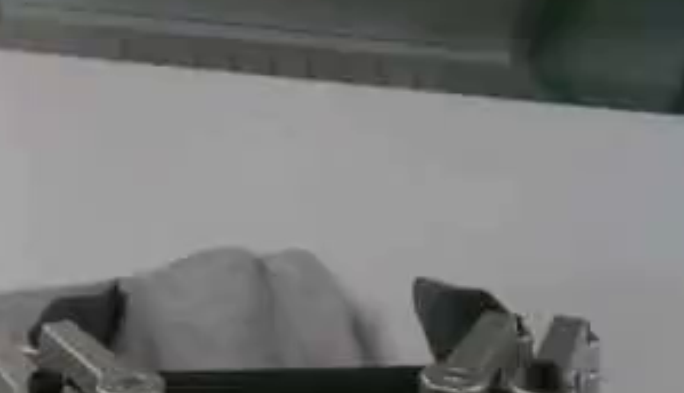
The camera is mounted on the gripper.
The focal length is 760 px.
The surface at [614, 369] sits 0.24 m from the camera.
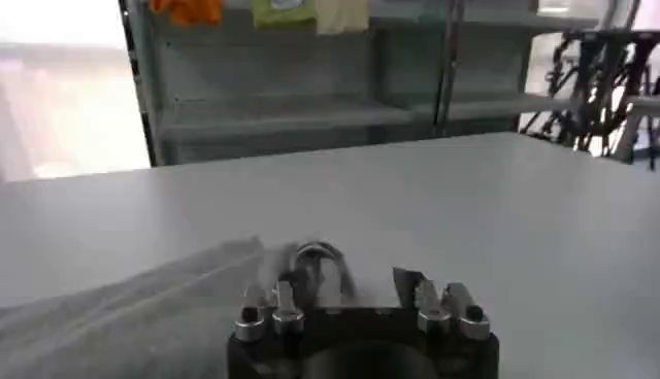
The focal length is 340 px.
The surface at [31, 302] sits 0.25 m from the camera.
